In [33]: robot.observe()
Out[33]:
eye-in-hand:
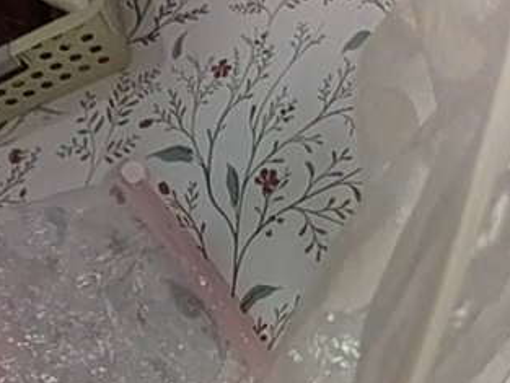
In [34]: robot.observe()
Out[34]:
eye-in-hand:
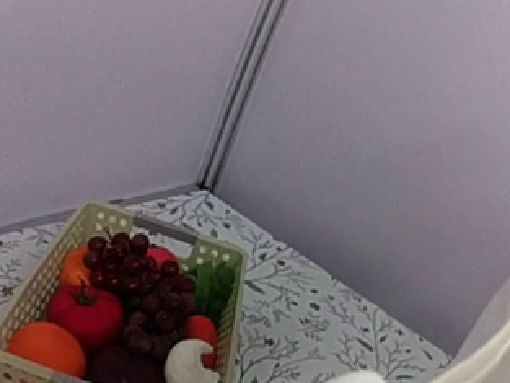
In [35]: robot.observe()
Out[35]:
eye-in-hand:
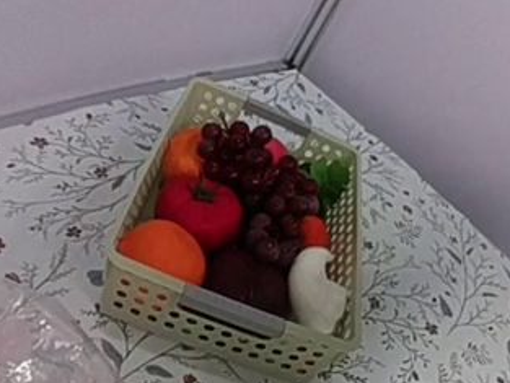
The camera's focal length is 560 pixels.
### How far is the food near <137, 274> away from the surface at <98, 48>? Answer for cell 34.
About 12.7 inches, straight-line.

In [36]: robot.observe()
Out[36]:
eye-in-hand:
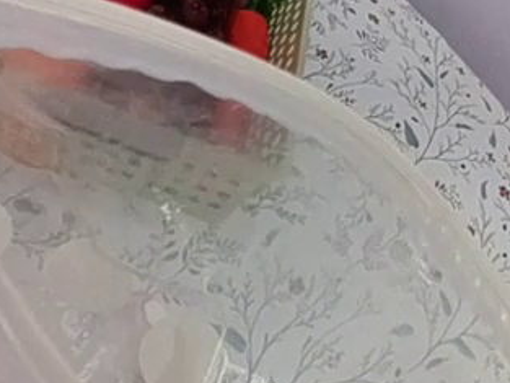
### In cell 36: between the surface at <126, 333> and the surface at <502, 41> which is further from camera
The surface at <502, 41> is deeper.

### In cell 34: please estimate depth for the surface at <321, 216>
Close to 36.7 inches.

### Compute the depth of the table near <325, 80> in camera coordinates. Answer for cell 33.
The camera is 14.2 inches from the table near <325, 80>.

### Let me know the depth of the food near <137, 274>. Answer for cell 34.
The food near <137, 274> sits about 21.7 inches away.

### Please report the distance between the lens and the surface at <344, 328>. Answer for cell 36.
14.3 inches from the camera.

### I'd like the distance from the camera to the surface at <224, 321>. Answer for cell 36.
The camera is 13.1 inches from the surface at <224, 321>.

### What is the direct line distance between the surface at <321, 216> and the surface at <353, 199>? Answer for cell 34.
approx 2.6 inches

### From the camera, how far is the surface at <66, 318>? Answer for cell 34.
Looks like 19.5 inches.

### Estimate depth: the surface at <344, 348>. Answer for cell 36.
14.0 inches or so.

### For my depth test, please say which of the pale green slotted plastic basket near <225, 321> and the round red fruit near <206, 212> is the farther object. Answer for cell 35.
That would be the round red fruit.

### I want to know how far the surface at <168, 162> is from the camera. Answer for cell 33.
Somewhere near 14.2 inches.

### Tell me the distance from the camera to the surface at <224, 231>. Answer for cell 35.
The surface at <224, 231> sits about 19.1 inches away.

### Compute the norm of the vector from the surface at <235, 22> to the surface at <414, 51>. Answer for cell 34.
~11.6 inches

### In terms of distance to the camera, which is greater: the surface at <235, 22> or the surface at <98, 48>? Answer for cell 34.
I think the surface at <235, 22>.

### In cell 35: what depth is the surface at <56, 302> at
Its depth is about 17.1 inches.

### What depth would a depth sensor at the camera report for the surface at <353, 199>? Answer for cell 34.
About 35.2 inches from the camera.

